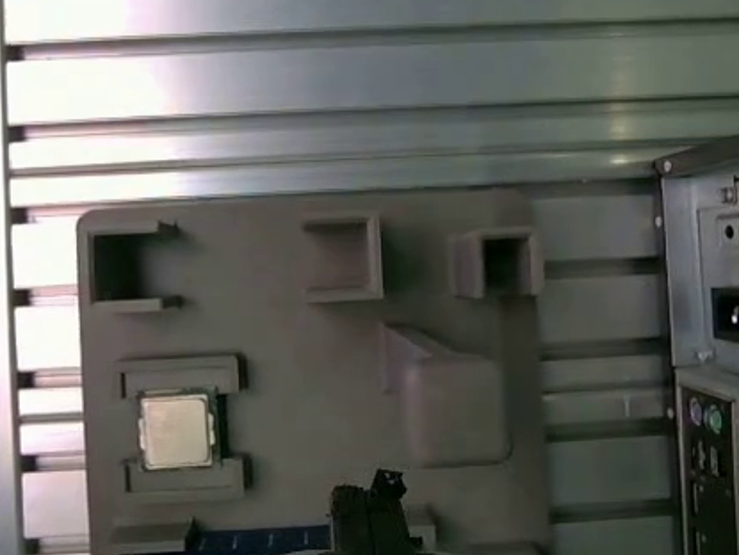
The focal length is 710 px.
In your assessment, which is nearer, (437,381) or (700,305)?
(437,381)

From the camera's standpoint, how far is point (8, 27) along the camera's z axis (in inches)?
12.93

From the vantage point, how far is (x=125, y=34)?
0.33m

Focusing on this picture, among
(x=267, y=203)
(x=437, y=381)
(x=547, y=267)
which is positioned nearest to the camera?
(x=437, y=381)

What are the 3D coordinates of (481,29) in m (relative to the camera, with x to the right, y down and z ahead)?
(0.056, -0.123, 0.349)

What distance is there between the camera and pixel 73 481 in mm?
335

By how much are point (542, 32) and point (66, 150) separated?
24.2cm

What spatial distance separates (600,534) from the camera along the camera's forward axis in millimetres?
359

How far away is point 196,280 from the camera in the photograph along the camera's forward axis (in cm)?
33.3

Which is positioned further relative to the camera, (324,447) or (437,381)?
(324,447)

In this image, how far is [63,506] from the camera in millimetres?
335

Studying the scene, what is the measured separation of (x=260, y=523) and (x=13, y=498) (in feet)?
0.40

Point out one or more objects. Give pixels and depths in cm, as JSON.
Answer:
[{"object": "cpu", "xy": [177, 431], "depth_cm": 32.0}, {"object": "tray", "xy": [289, 303], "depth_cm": 33.6}]

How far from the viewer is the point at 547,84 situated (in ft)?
1.15

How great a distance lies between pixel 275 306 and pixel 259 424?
5.6 centimetres

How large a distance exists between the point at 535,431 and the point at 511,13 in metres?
0.21

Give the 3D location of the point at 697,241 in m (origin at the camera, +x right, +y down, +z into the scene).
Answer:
(0.156, -0.018, 0.346)

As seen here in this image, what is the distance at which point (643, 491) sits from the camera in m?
0.36
